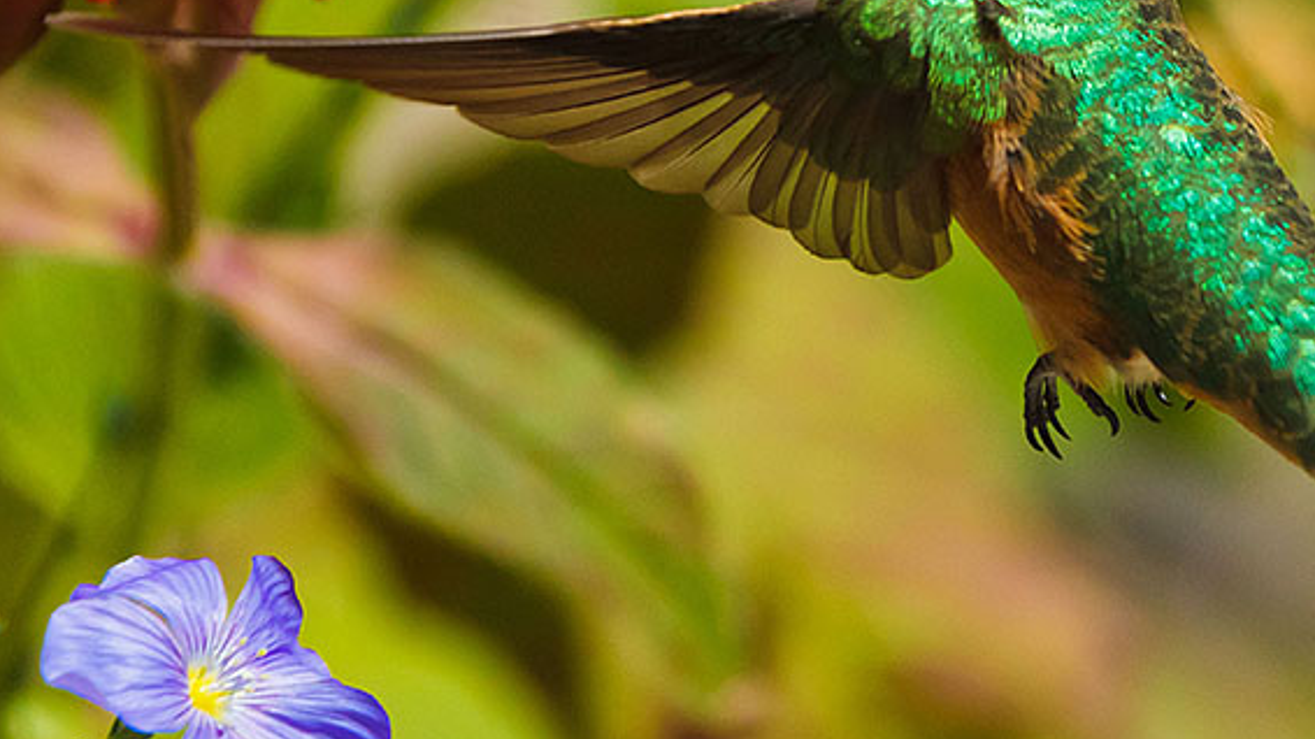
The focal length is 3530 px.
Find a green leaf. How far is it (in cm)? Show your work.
Pixel: (486, 426)
Edge pixels: (212, 235), (737, 644)
Size in the image = √((737 - 212)² + (644 - 235)²) = 666 px
Real size ≈ 4.8 cm
Depth = focal length × real size / size in the image = 3530 × 4.8 / 666 = 25.4 cm
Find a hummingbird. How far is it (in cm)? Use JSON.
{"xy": [983, 112], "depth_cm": 20.5}
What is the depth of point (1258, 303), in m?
0.206
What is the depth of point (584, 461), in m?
0.253
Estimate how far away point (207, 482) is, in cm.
26.9
